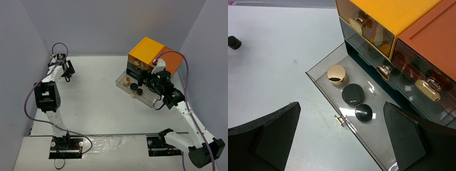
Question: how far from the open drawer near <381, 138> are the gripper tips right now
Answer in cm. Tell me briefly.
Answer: Estimated at 27 centimeters.

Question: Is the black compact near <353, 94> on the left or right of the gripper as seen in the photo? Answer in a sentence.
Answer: It's right for the black compact near <353, 94>.

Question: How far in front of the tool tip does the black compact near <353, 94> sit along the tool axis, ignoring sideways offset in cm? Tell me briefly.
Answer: Estimated 15 centimeters.

